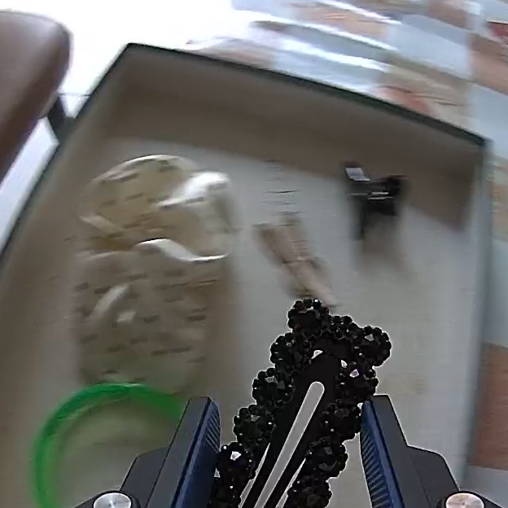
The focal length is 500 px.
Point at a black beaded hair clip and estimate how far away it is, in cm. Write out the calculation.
Position in the image: (331, 351)
Opposite edges: (234, 429), (335, 475)
Apparent span = sqrt((335 - 234)^2 + (475 - 429)^2) = 111 px
Actual span ≈ 2.7 cm
Depth = focal length * actual span / apparent span = 500 * 2.7 / 111 = 12.2 cm
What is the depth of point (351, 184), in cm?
25.3
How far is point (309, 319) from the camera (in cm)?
12.9
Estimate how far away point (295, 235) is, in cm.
24.7
